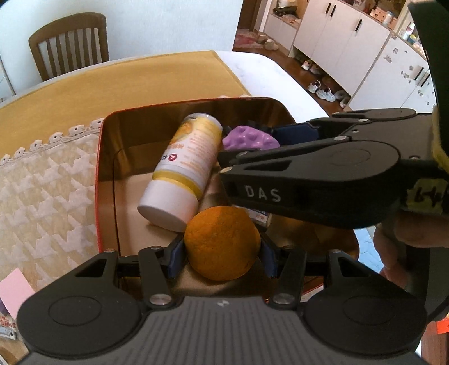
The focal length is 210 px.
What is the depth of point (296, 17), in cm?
185.0
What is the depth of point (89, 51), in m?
0.637
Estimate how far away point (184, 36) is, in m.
0.880
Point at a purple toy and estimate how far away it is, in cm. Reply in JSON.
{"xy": [242, 137], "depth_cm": 16.8}
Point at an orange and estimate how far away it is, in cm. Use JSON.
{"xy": [222, 240], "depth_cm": 12.2}
